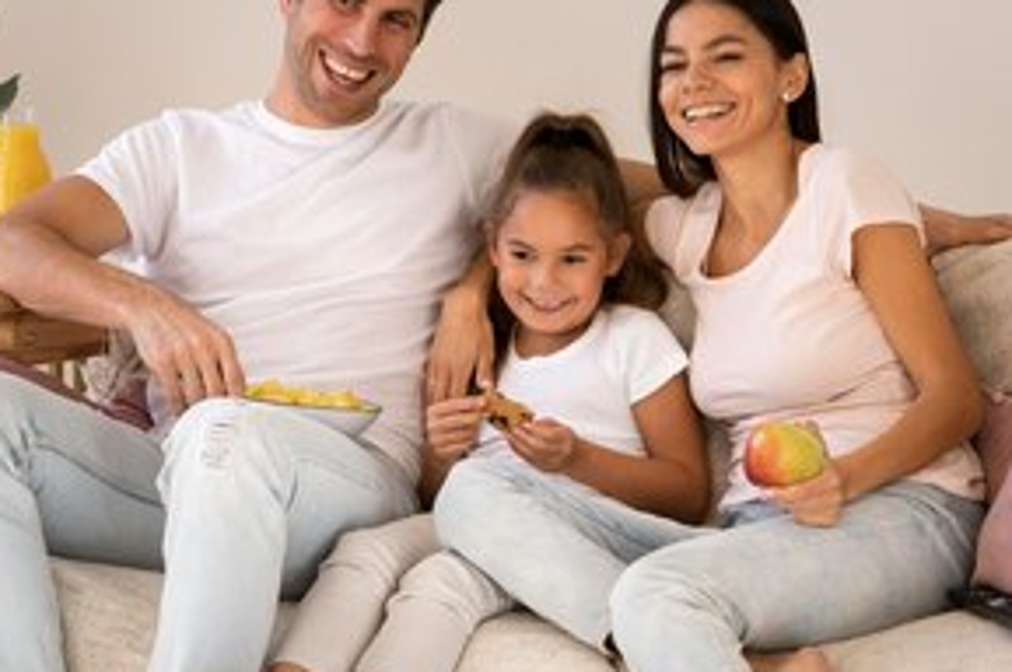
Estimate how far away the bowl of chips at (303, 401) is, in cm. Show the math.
Edges: (249, 384), (372, 423)
Actual size: about 14.5 cm
Size in the image = sqrt((372 - 249)^2 + (423 - 384)^2) = 129 px
Focal length: about 3060 px
Distance from the camera = focal length * actual size / size in the image = 3060 * 14.5 / 129 = 344.0 cm
